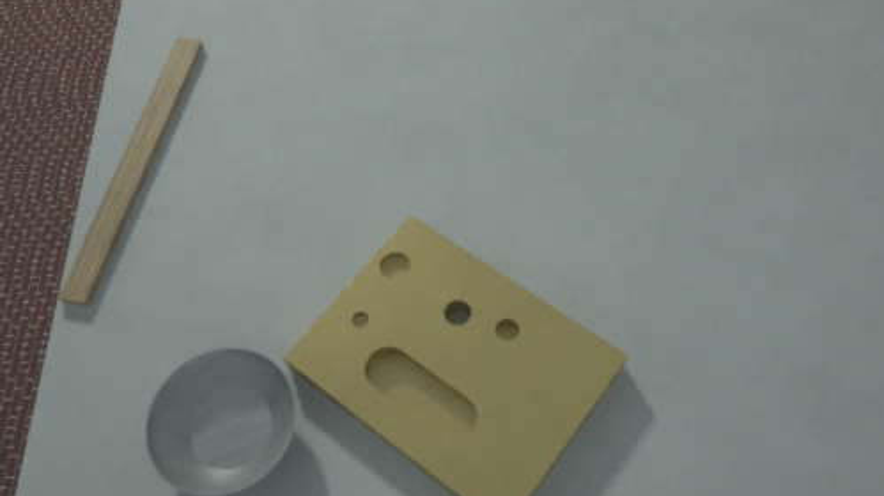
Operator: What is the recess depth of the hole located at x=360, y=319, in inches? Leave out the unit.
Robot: 0.2
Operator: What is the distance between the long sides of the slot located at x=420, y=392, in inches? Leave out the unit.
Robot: 1.1
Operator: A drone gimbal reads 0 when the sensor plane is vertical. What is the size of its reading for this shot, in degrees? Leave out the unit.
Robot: 61
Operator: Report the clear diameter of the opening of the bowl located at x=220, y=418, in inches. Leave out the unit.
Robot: 3.3
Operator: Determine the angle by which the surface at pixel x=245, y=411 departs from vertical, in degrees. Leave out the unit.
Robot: 90
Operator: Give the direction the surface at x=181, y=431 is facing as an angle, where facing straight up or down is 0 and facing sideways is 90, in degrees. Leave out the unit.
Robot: 36
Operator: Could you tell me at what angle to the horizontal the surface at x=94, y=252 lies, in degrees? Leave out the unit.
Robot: 1
